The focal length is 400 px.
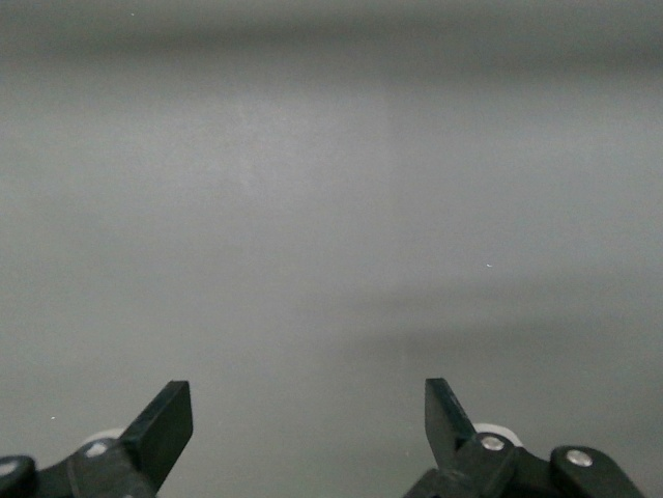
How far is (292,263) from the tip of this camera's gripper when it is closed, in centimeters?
44.5

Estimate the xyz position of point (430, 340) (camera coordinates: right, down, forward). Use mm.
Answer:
(147, 134, 618)

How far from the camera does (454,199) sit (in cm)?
59.0

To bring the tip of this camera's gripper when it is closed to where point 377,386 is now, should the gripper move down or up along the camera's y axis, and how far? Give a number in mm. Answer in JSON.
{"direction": "down", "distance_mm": 146}

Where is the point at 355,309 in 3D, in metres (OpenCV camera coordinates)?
(0.032, 0.085, 0.612)

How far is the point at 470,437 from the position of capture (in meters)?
0.112

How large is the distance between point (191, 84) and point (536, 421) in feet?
2.411

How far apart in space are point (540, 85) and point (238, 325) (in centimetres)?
56.4

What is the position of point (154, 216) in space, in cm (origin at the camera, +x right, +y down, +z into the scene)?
(-26.8, -5.5, 59.6)

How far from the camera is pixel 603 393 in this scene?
0.627 metres

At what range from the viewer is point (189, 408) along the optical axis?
15.6 centimetres

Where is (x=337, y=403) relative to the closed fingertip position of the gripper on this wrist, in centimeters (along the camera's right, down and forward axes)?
(1.4, 17.3, 46.8)

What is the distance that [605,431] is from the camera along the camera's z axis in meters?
0.635

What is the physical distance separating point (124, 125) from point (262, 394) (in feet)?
1.491

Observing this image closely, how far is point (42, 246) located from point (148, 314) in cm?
18.8

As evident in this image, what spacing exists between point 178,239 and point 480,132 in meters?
0.470

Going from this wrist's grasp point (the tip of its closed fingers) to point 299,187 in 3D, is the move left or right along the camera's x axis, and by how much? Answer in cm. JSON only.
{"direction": "left", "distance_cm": 4.1}

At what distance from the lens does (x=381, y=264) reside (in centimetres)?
60.3

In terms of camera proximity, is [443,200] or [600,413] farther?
[600,413]

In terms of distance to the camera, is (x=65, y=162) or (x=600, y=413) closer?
(x=65, y=162)

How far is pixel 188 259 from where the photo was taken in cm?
60.4

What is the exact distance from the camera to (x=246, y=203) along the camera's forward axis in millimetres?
593

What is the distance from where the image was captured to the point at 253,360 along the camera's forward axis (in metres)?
0.624

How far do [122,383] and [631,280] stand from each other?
803 millimetres
